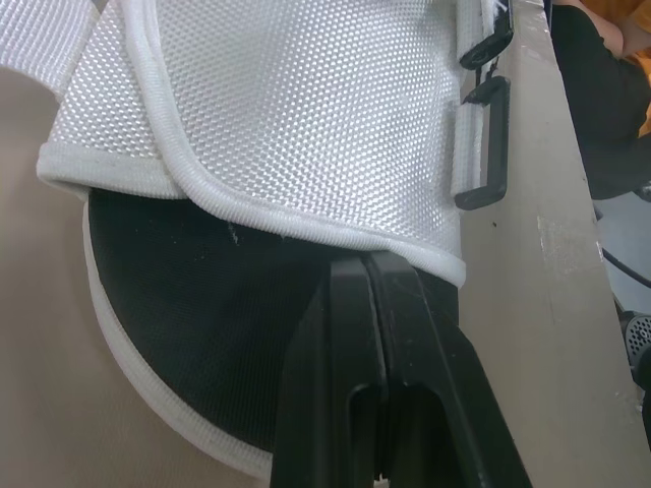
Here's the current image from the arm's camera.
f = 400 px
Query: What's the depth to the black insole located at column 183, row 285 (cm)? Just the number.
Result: 8.8
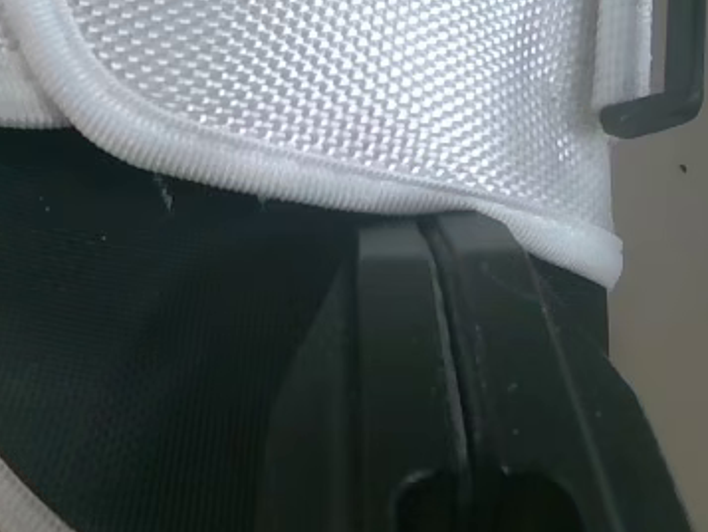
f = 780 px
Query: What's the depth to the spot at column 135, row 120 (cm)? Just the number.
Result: 8.6
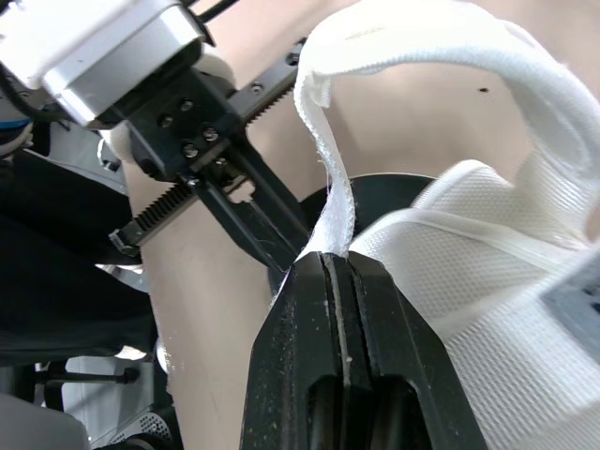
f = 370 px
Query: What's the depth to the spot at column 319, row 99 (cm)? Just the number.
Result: 9.1
